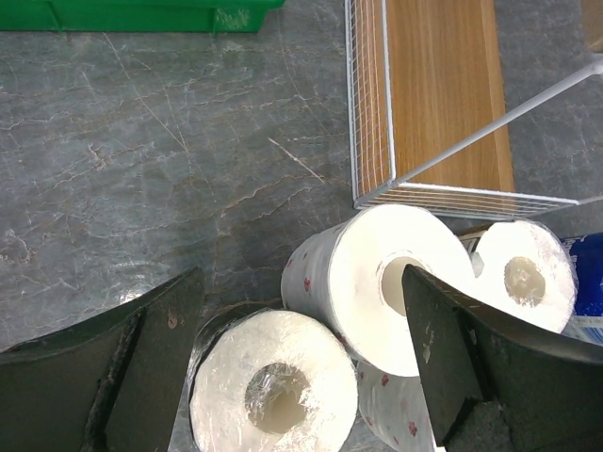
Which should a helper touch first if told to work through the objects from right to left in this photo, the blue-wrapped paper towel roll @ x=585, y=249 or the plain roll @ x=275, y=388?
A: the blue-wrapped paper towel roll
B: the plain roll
A
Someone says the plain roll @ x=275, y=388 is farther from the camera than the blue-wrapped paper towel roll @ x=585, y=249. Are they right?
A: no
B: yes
A
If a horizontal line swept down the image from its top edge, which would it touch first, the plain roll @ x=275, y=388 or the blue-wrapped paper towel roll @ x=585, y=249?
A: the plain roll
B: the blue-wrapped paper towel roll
B
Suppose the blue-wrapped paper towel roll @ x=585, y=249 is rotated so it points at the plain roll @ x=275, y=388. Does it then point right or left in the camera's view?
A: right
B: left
B
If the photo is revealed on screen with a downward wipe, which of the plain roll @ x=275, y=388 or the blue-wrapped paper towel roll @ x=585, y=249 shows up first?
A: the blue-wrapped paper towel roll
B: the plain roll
A
